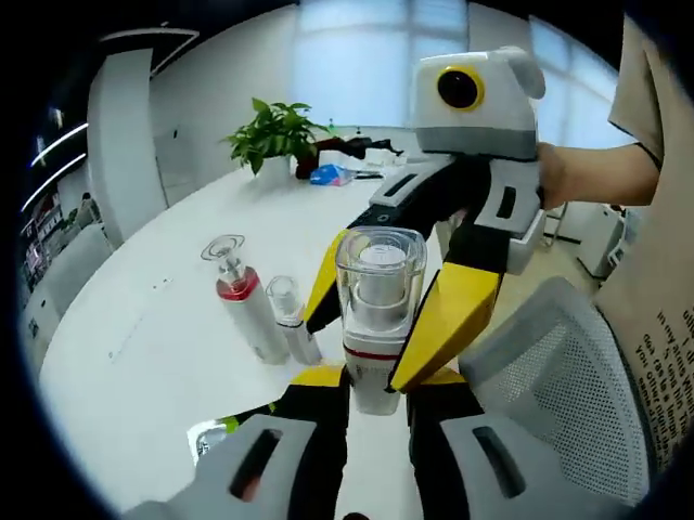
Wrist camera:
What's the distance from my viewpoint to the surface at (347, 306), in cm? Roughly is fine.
8 cm
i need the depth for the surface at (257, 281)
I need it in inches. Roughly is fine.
8 in
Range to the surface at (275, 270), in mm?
407 mm
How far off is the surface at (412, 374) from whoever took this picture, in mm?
66 mm
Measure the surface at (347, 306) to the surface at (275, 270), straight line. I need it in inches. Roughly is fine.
15 in
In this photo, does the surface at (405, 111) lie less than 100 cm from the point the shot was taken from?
no
